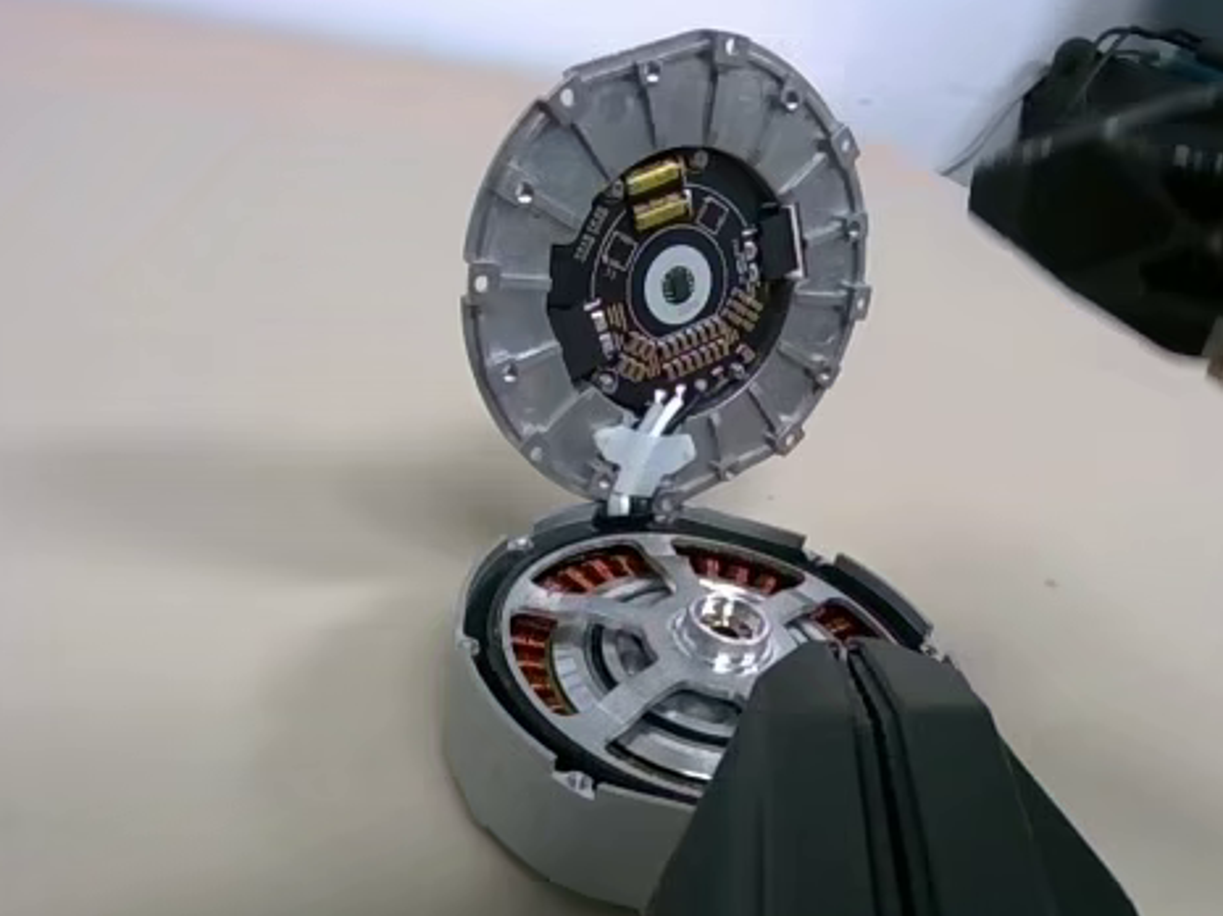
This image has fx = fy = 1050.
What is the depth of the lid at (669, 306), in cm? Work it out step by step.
Real size ≈ 8.7 cm
Endpoints: (634, 51), (695, 494)
Apparent size = √((695 - 634)² + (494 - 51)²) = 447 px
Depth = focal length · real size / apparent size = 1050 · 8.7 / 447 = 20.4 cm
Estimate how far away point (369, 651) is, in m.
0.195
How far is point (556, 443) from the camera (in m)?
0.200
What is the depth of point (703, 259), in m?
0.207
